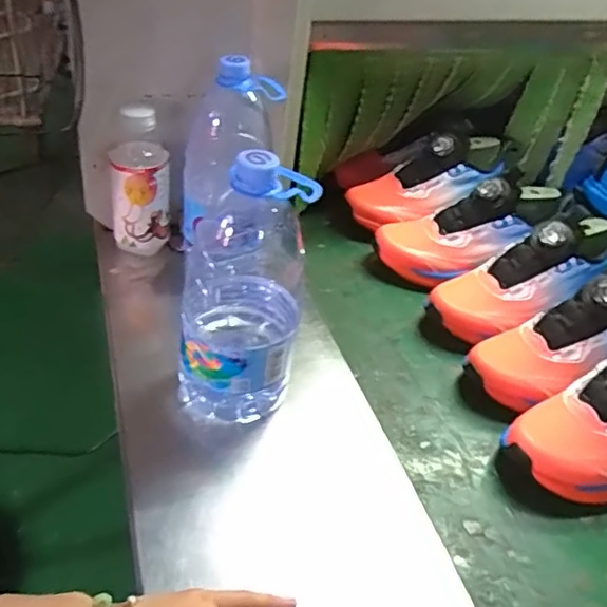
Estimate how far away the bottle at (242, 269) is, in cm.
53.8
